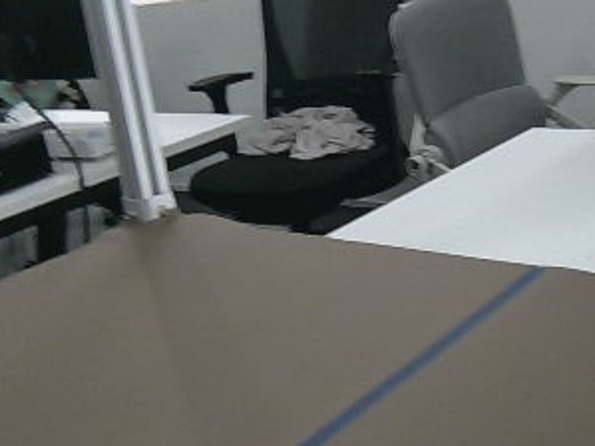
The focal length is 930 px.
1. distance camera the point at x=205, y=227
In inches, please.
32.9in
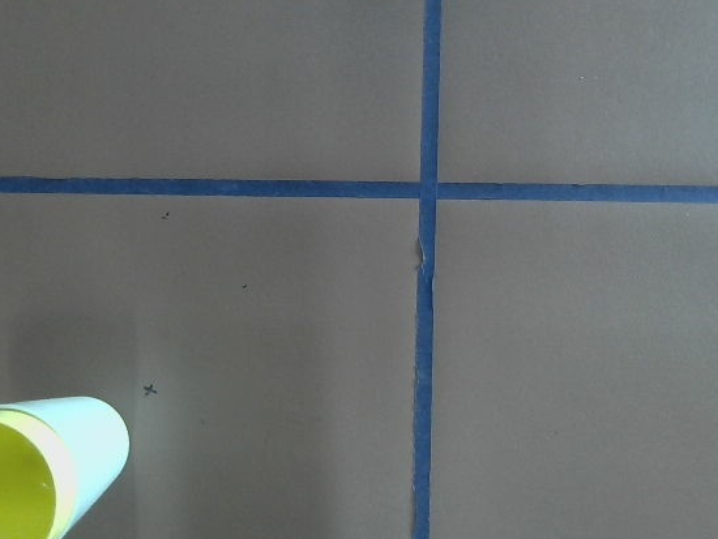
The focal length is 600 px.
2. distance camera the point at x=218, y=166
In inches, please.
14.4in
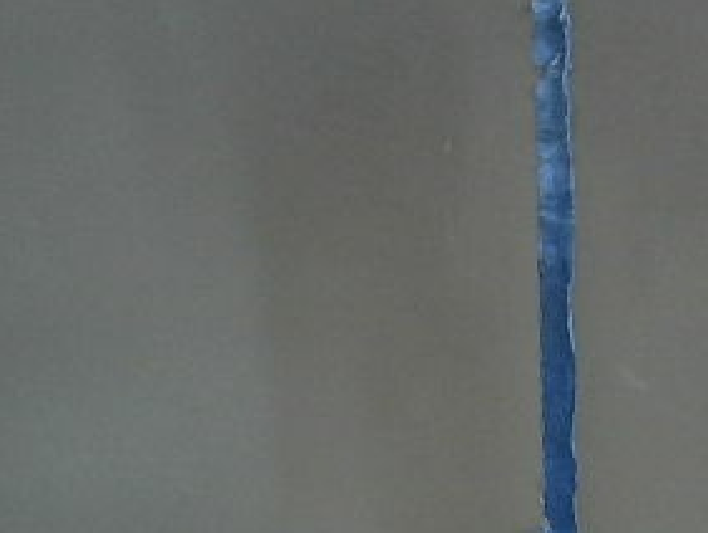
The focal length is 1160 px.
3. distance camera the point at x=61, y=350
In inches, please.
15.3in
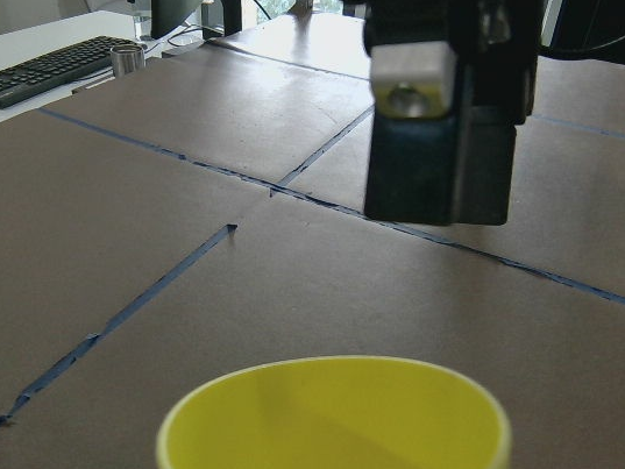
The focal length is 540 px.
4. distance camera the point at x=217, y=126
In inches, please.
29.2in
